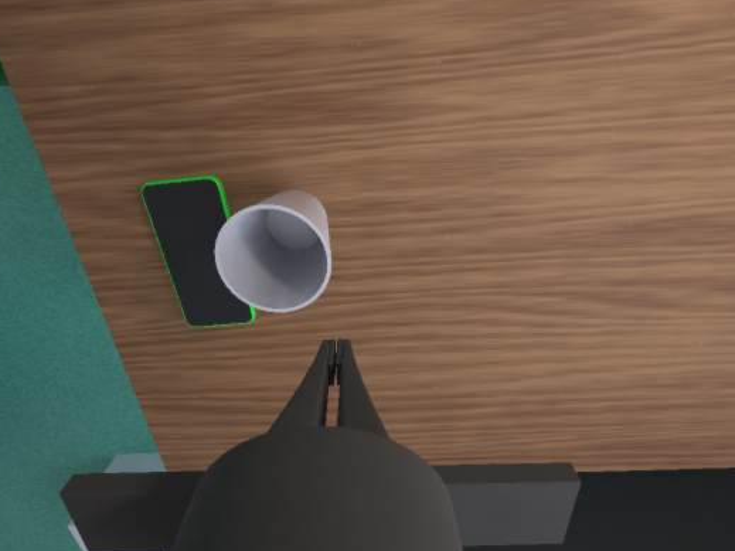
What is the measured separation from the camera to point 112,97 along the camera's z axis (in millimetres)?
339

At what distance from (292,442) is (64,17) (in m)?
0.401

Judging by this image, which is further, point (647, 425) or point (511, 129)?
point (647, 425)

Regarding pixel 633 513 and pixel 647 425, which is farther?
pixel 633 513

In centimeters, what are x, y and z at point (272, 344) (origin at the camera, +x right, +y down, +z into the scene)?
(-10.6, 7.7, 44.4)

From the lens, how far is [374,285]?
1.352 feet

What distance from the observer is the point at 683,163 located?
1.181ft

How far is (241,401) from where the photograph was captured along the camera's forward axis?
479mm

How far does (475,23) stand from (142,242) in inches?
13.92

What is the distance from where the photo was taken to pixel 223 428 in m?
0.498

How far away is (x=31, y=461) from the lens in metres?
1.623

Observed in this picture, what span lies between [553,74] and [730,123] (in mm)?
159

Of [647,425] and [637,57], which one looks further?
[647,425]

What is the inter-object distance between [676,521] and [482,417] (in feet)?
1.321

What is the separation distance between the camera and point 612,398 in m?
0.472

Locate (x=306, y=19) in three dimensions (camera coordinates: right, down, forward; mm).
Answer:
(-48, -198, 316)

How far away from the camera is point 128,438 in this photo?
61.55 inches
